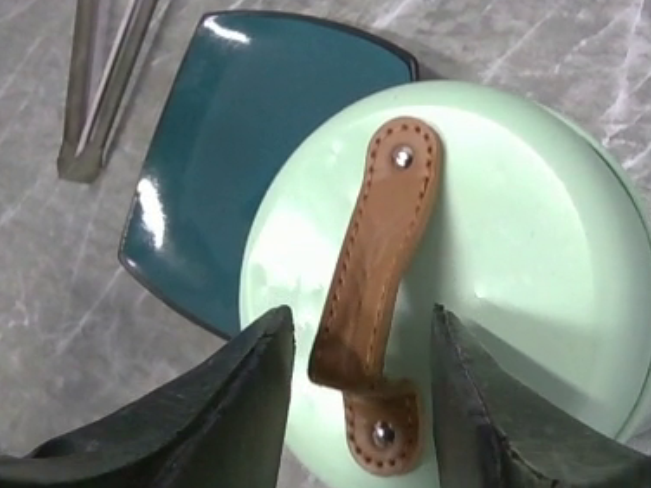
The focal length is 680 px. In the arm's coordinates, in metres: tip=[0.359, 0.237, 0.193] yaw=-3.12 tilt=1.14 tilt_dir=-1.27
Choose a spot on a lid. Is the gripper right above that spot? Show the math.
Lid: pixel (537, 243)
Spot straight below the gripper: (358, 324)
Gap right in the image: about 0.037 m
Gap up in the image: about 0.016 m
Image right, in the arm's axes = (cos(yaw), sin(yaw)) = (cos(-3.12), sin(-3.12)) = (-1.000, -0.022)
Image up, in the arm's axes = (-sin(yaw), cos(yaw)) = (0.022, -1.000)
Move = gap right * image right + gap up * image up = 0.037 * (-1.000, -0.022) + 0.016 * (0.022, -1.000) = (-0.037, -0.017) m
Target = tip + move = (0.359, 0.237) + (-0.037, -0.017) = (0.322, 0.220) m
Length of the move = sqrt((-0.037)^2 + (-0.017)^2) = 0.041 m
Lined up (within 0.02 m)? 0.041 >= 0.02, so no
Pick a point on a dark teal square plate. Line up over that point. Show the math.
Dark teal square plate: pixel (264, 75)
Spot straight below the gripper: (358, 324)
Gap right in the image: about -0.171 m
Gap up in the image: about 0.158 m
Image right, in the arm's axes = (cos(yaw), sin(yaw)) = (cos(-3.12), sin(-3.12)) = (-1.000, -0.022)
Image up, in the arm's axes = (-sin(yaw), cos(yaw)) = (0.022, -1.000)
Move = gap right * image right + gap up * image up = -0.171 * (-1.000, -0.022) + 0.158 * (0.022, -1.000) = (0.174, -0.154) m
Target = tip + move = (0.359, 0.237) + (0.174, -0.154) = (0.533, 0.083) m
Length of the move = sqrt(0.174^2 + (-0.154)^2) = 0.232 m
Already lined up (within 0.02 m)? 0.232 >= 0.02, so no
